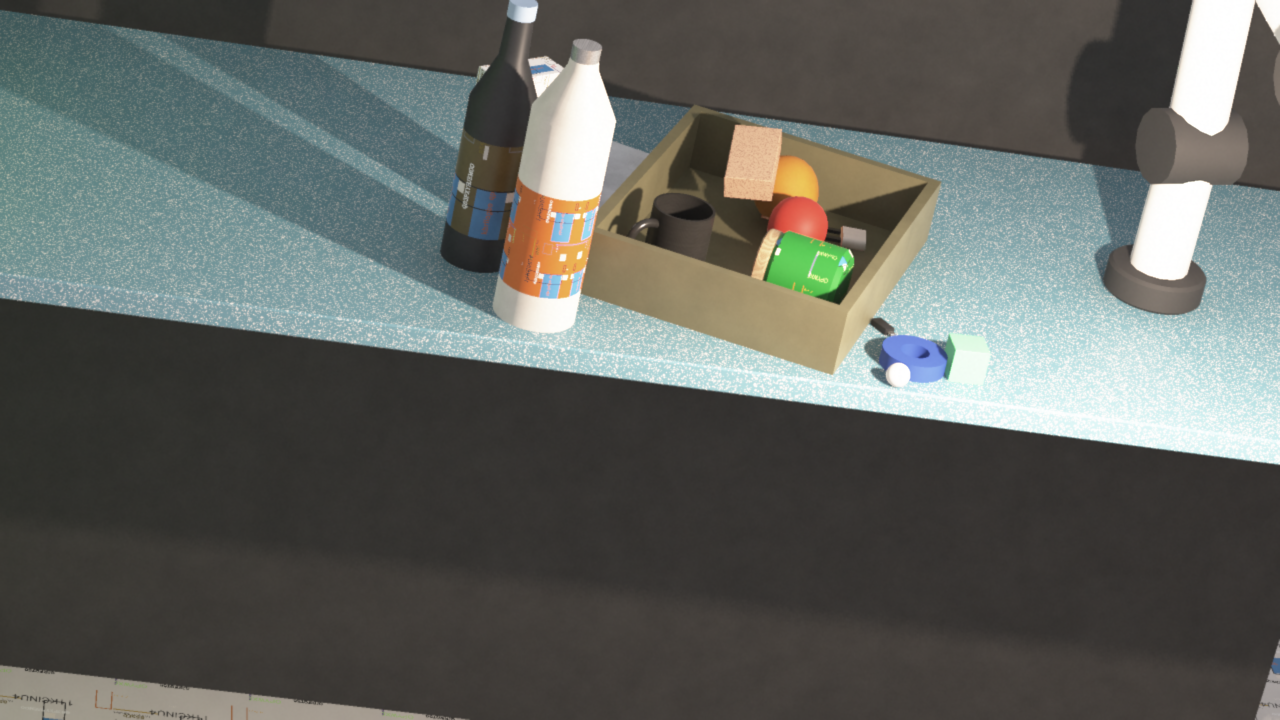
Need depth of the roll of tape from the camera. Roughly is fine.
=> Approx. 4.3 metres.
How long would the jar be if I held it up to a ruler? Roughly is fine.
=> Approx. 0.1 metres.
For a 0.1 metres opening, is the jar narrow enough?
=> Yes.
